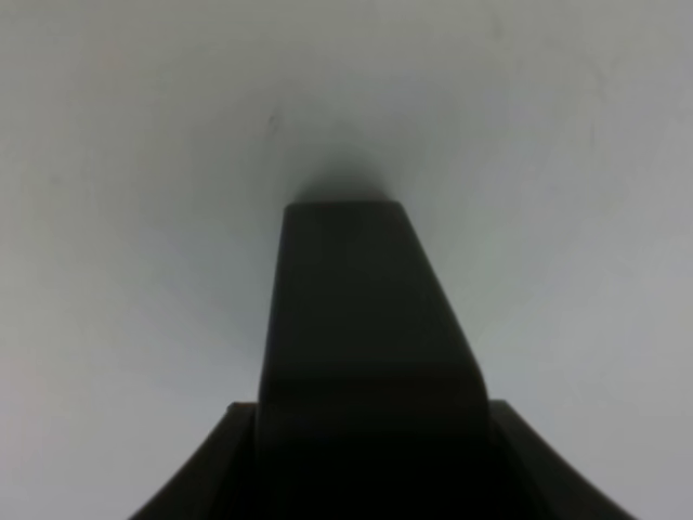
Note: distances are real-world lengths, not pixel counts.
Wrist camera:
1. The spot at pixel (179, 449) and the spot at pixel (30, 115): distance?
approximately 10.9cm
2. Compute the depth of the spot at pixel (30, 115) in camera coordinates.
approximately 16.6cm
3. is the spot at pixel (303, 151) closer than 25cm to the camera
(Y/N)
Y
4. Is the spot at pixel (356, 156) located more distant from the camera compared to the spot at pixel (179, 449)? (Y/N)
N
